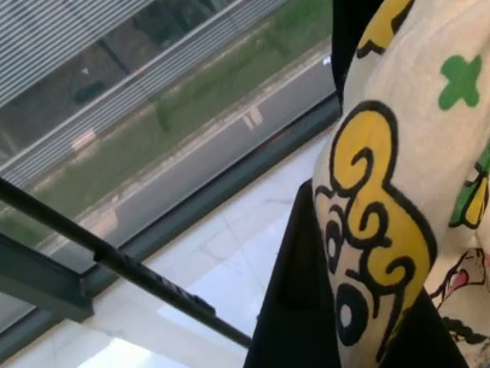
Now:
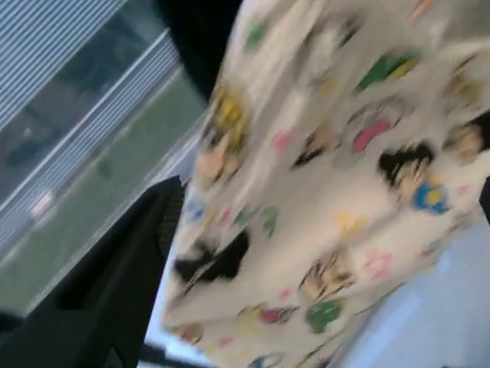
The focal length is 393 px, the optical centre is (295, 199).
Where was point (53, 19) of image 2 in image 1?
out of view
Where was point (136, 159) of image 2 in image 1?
[181, 118]
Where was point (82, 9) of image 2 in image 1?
out of view
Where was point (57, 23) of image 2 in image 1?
out of view
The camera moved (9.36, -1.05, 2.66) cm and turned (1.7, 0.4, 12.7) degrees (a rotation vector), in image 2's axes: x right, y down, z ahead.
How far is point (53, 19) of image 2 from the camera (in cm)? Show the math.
Match in image 1: out of view, so can't triangulate
Estimated depth: about 105.8 cm
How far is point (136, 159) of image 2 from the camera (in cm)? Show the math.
Match in image 1: (181, 118)
Lens distortion: small
With the camera's turn undone = (181, 118) rotated by (-1.7, -0.4, -12.7) degrees = (165, 157)
Shift in x = 165 - 136 = 29 px
Pixels from centre = 165 - 295 = -130 px
Depth = (focal length * move right - pixels from centre * move ahead) / shift = (393 * 9.36 - (-130) * 2.66) / 29 = (3678.48 - (-345.8)) / 29 = 4024.28 / 29 = 138.8 cm
